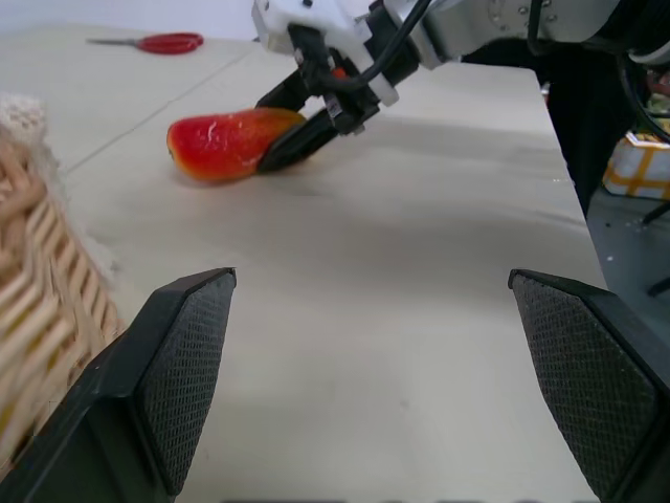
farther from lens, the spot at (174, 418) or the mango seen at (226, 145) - the mango seen at (226, 145)
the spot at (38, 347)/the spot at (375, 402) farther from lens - the spot at (375, 402)
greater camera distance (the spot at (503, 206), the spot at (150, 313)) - the spot at (503, 206)
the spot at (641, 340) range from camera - 6.5 centimeters
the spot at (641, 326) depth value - 6.8 centimeters
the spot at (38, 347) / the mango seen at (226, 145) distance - 20.0 centimeters
